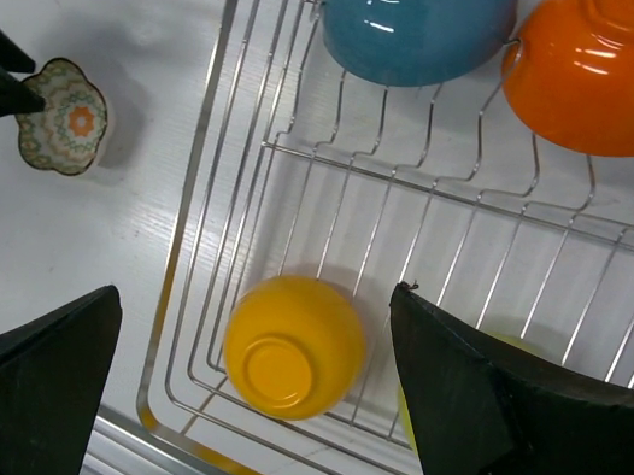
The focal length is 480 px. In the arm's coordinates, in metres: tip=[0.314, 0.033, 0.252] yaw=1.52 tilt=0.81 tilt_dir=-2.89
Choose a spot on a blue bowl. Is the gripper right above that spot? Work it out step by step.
Blue bowl: at (411, 18)
Going straight down, the gripper lands at: (355, 230)
Gap right in the picture ≈ 0.042 m
Gap up in the picture ≈ 0.123 m
Picture right, in the arm's axes = (cos(yaw), sin(yaw)) = (cos(1.52), sin(1.52)) = (0.051, 0.999)
Picture up, in the arm's axes = (-sin(yaw), cos(yaw)) = (-0.999, 0.051)
Move = gap right × picture right + gap up × picture up = 0.042 × (0.051, 0.999) + 0.123 × (-0.999, 0.051) = (-0.121, 0.048) m
New position = tip + move = (0.314, 0.033) + (-0.121, 0.048) = (0.193, 0.081) m
Distance to move = √((-0.121)² + 0.048²) = 0.130 m
Lined up (within 0.02 m)? 0.130 ≥ 0.02, so no
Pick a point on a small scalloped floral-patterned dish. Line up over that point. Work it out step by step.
Small scalloped floral-patterned dish: at (63, 139)
Going straight down, the gripper lands at: (355, 230)
Gap right in the picture ≈ -0.272 m
Gap up in the picture ≈ 0.079 m
Picture right, in the arm's axes = (cos(yaw), sin(yaw)) = (cos(1.52), sin(1.52)) = (0.051, 0.999)
Picture up, in the arm's axes = (-sin(yaw), cos(yaw)) = (-0.999, 0.051)
Move = gap right × picture right + gap up × picture up = -0.272 × (0.051, 0.999) + 0.079 × (-0.999, 0.051) = (-0.093, -0.268) m
New position = tip + move = (0.314, 0.033) + (-0.093, -0.268) = (0.221, -0.235) m
Distance to move = √((-0.093)² + (-0.268)²) = 0.284 m
Lined up already (within 0.02 m)? 0.284 ≥ 0.02, so no
